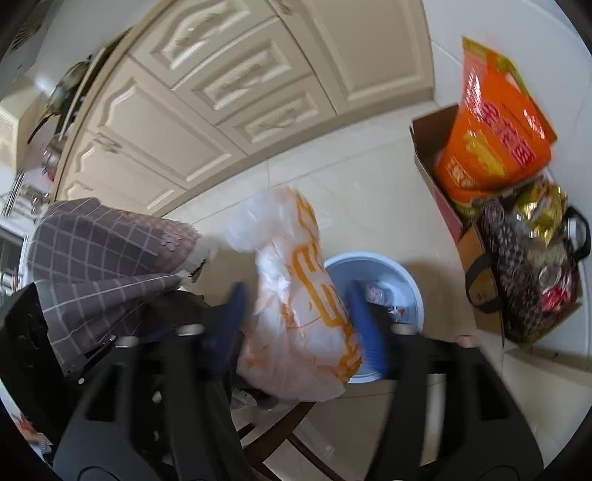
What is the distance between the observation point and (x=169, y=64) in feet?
1.537

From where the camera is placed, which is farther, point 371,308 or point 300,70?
point 300,70

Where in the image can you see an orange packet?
(495, 141)

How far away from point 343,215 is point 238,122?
50.2cm

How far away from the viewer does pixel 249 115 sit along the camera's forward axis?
0.728 metres

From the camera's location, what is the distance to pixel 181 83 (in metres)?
0.544

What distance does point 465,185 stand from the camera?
1.439ft

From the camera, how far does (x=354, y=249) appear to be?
27.06 inches

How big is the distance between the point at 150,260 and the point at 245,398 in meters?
0.385

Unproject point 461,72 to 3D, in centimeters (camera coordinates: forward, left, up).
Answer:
(39.9, -46.0, 43.9)

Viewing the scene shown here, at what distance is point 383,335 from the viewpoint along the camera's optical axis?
7.4cm

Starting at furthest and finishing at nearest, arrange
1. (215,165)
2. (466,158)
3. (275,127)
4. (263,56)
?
(215,165) → (275,127) → (263,56) → (466,158)

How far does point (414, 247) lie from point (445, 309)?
0.681 ft

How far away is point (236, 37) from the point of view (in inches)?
17.53

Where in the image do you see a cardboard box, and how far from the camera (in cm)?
(429,147), 58.8 cm

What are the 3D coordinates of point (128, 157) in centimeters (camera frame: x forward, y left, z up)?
(76.3, 74.1, 31.4)

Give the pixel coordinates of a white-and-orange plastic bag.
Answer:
[299,296]

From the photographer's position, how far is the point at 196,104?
635 mm

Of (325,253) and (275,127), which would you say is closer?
(325,253)

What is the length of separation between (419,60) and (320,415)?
120.4cm
